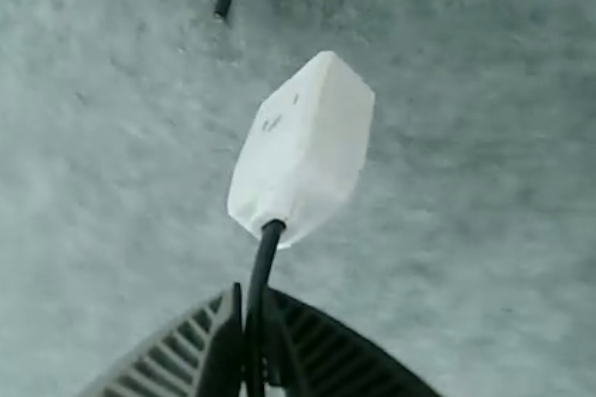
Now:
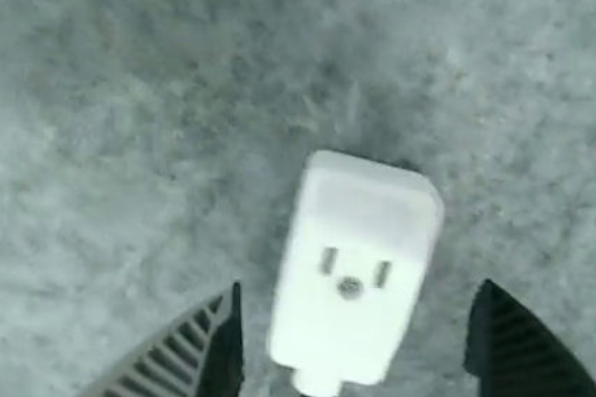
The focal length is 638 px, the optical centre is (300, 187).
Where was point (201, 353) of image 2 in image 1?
on the gripper
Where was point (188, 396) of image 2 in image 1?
on the gripper
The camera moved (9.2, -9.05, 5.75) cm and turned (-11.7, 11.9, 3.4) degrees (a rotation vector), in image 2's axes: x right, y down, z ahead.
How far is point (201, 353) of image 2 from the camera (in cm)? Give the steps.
In image 1: it moves with the camera, so can't triangulate
Depth ~ 10.4 cm
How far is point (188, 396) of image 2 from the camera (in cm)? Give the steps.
In image 1: it moves with the camera, so can't triangulate
Depth ~ 9.4 cm
